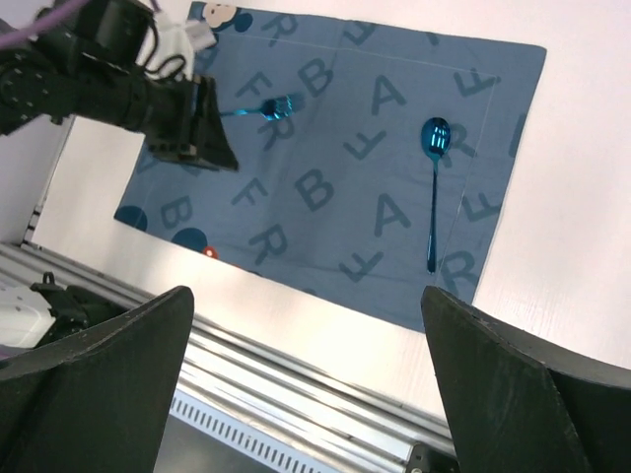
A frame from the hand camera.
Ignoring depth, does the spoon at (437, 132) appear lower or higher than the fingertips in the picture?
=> higher
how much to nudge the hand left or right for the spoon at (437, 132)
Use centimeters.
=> 16.7 cm to the right
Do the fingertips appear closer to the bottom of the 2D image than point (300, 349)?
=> no
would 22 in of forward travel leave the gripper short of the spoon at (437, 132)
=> no
